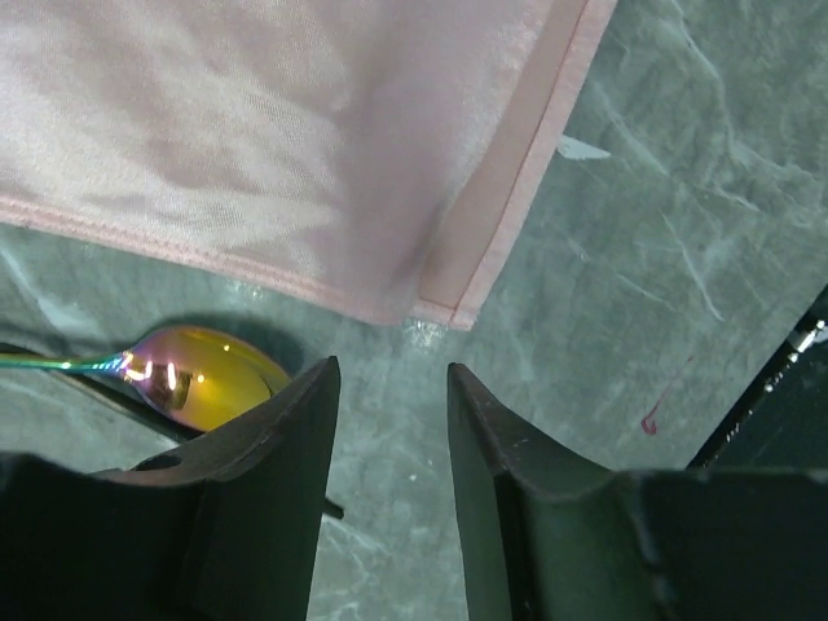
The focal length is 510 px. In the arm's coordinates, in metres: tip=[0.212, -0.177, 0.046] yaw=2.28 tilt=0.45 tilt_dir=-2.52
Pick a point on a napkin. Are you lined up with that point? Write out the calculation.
Napkin: pixel (258, 130)
Spot straight below the gripper: (392, 317)
Gap right in the picture ≈ -0.040 m
Gap up in the picture ≈ 0.065 m
Picture right, in the arm's axes = (cos(yaw), sin(yaw)) = (cos(2.28), sin(2.28)) = (-0.651, 0.759)
Picture up, in the arm's axes = (-sin(yaw), cos(yaw)) = (-0.759, -0.651)
Move = gap right × picture right + gap up × picture up = -0.040 × (-0.651, 0.759) + 0.065 × (-0.759, -0.651) = (-0.023, -0.073) m
Goal = tip + move = (0.212, -0.177) + (-0.023, -0.073) = (0.189, -0.250) m
Distance to move = √((-0.023)² + (-0.073)²) = 0.077 m
Lined up (within 0.02 m)? 0.077 ≥ 0.02, so no
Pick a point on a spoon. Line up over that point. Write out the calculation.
Spoon: pixel (208, 375)
Spot straight below the gripper: (392, 317)
Gap right in the picture ≈ -0.062 m
Gap up in the picture ≈ -0.012 m
Picture right, in the arm's axes = (cos(yaw), sin(yaw)) = (cos(2.28), sin(2.28)) = (-0.651, 0.759)
Picture up, in the arm's axes = (-sin(yaw), cos(yaw)) = (-0.759, -0.651)
Move = gap right × picture right + gap up × picture up = -0.062 × (-0.651, 0.759) + (-0.012) × (-0.759, -0.651) = (0.049, -0.039) m
Goal = tip + move = (0.212, -0.177) + (0.049, -0.039) = (0.261, -0.216) m
Distance to move = √(0.049² + (-0.039)²) = 0.063 m
Lined up before moving (within 0.02 m)? 0.063 ≥ 0.02, so no
